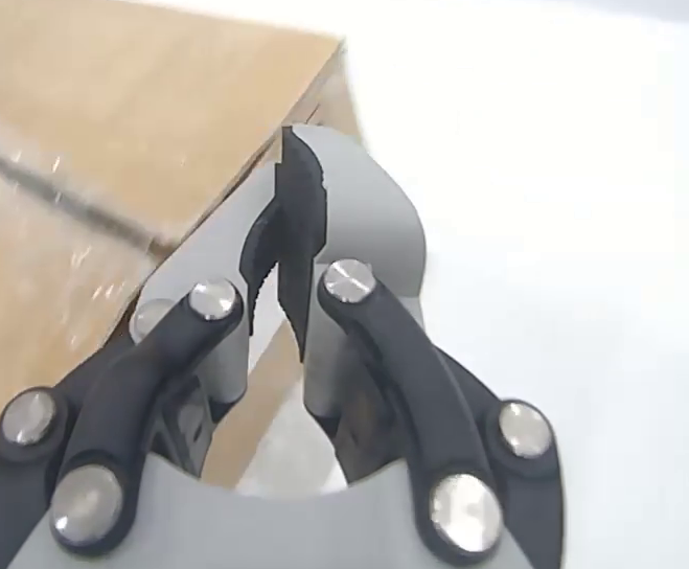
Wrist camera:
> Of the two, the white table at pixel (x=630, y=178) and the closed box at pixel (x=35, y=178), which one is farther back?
The white table is farther.
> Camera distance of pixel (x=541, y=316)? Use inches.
I'd say 12.2 inches.
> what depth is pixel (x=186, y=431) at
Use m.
That's 0.083 metres.
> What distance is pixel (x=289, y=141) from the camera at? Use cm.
11.6 centimetres from the camera.
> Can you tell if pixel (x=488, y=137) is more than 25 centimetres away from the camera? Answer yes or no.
yes
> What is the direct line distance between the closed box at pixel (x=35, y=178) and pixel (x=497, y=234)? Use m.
Best guess: 0.266 metres.
